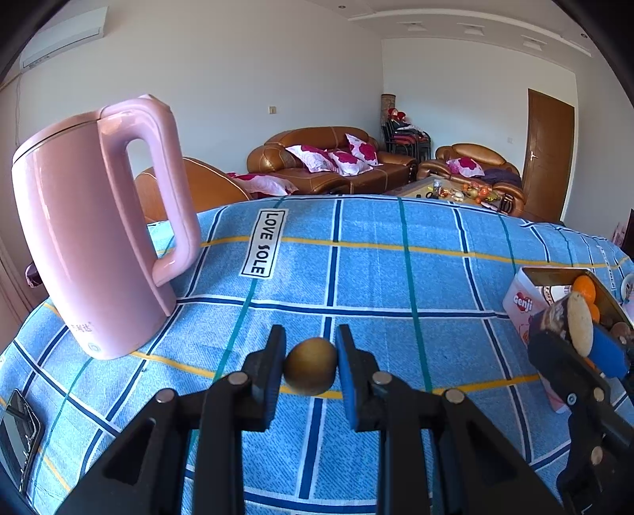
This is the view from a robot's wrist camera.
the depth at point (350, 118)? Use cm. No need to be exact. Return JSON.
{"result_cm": 301}
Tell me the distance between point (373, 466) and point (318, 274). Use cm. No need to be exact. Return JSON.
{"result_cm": 18}
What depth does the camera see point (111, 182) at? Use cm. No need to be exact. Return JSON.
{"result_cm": 13}
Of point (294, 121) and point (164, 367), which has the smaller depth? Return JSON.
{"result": "point (164, 367)"}
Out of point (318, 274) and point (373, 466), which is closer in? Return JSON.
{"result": "point (373, 466)"}
